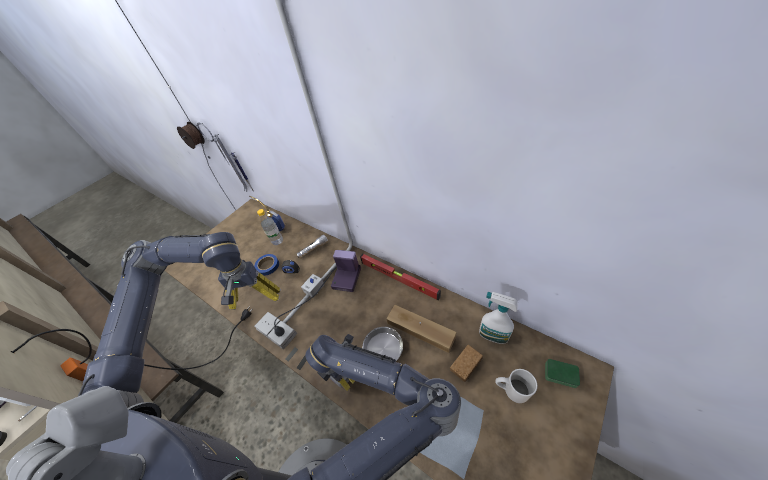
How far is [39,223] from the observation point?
347.4cm

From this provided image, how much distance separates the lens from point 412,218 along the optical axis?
1.107 meters

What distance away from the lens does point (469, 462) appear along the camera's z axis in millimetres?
910

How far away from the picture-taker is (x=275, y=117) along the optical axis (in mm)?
1158

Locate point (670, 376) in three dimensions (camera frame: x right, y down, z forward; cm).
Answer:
(86.0, 41.0, 92.3)

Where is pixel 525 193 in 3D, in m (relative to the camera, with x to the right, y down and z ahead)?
(0.356, -0.117, 0.773)

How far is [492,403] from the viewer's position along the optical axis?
1.003m

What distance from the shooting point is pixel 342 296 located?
1.338 m

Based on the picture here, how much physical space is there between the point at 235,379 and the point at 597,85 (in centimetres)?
235.9

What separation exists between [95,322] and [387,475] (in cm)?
193.7

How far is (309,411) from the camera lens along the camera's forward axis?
1863 mm

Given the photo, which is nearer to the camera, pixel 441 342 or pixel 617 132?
pixel 617 132

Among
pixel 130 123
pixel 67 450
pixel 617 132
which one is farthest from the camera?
pixel 130 123

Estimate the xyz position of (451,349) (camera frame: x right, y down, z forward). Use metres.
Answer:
(0.249, 0.404, 1.133)

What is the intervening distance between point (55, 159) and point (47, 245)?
2.182 meters

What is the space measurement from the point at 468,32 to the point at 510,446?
1.097 m

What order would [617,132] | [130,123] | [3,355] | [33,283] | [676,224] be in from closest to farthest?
1. [617,132]
2. [676,224]
3. [3,355]
4. [33,283]
5. [130,123]

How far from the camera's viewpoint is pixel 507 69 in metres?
0.605

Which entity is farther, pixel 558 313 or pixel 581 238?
pixel 558 313

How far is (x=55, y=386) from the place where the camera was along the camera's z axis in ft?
2.965

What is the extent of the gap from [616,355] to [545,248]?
481 millimetres

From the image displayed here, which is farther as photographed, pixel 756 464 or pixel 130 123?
pixel 130 123

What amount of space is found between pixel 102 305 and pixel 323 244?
139.4 centimetres
